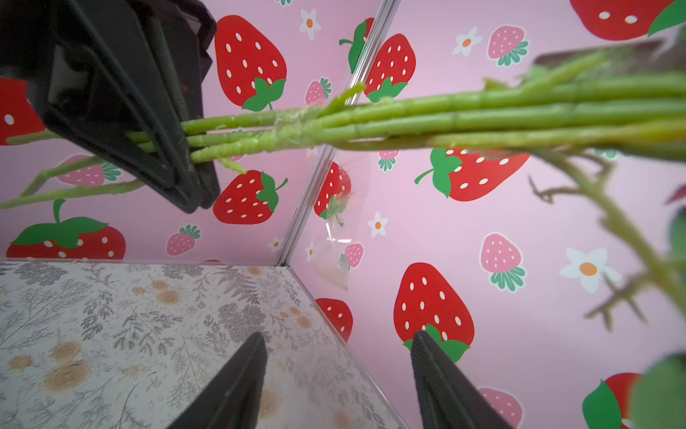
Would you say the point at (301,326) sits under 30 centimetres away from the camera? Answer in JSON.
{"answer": false}
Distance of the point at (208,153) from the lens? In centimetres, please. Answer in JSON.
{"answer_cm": 10.2}
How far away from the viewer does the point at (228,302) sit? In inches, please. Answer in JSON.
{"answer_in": 21.8}
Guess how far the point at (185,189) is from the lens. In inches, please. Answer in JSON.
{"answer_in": 4.3}
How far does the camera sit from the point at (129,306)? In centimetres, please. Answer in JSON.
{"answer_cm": 43.9}
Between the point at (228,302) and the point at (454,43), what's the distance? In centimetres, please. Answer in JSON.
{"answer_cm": 78.4}
